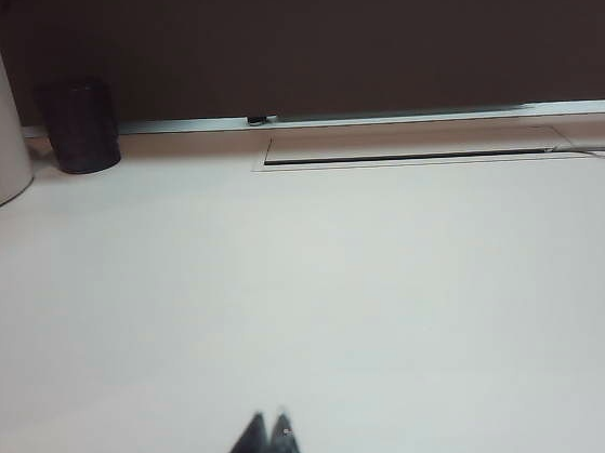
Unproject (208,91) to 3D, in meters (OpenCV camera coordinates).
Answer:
(-0.122, -0.176, 0.649)

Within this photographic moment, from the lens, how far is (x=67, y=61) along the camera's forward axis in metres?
0.637

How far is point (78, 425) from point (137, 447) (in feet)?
0.129

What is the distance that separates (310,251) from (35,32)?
478mm

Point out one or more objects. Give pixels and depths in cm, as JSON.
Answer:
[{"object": "dark cup", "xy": [80, 123], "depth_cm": 56.2}]

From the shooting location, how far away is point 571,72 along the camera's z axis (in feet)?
1.947

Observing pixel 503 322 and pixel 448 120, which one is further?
pixel 448 120

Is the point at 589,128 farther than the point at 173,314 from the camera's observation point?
Yes

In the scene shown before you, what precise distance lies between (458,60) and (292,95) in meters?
0.210

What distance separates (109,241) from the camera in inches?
16.80

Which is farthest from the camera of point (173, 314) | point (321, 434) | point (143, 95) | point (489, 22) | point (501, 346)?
point (143, 95)

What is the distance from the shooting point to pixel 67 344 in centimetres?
31.6

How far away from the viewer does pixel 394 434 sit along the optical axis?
0.770 ft

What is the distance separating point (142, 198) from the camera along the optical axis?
1.645ft

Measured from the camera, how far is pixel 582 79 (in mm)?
597

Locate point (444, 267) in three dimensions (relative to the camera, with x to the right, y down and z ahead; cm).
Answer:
(10.5, 3.0, 35.7)

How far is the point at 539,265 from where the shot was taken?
35.2 cm

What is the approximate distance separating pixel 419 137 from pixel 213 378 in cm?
41.7
